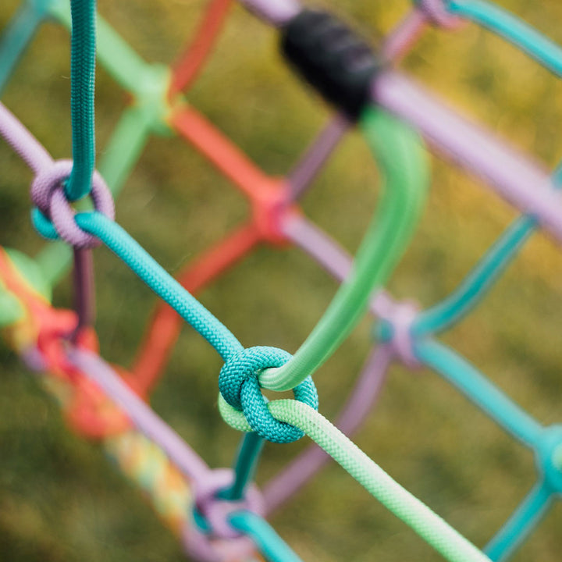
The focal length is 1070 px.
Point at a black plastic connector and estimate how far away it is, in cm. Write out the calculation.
Pixel: (331, 58)
Opposite edges: (294, 17), (368, 101)
Size in the image = √((368 − 294)² + (101 − 17)²) = 112 px
Real size ≈ 4.4 cm
Depth = focal length × real size / size in the image = 1070 × 4.4 / 112 = 42.0 cm
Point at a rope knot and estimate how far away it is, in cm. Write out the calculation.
Pixel: (251, 394)
Opposite edges: (234, 355), (297, 439)
Size in the image = √((297 − 234)² + (439 − 355)²) = 105 px
Real size ≈ 4.5 cm
Depth = focal length × real size / size in the image = 1070 × 4.5 / 105 = 45.9 cm
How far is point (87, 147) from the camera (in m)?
0.48
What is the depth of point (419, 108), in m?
0.40
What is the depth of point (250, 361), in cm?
45.6
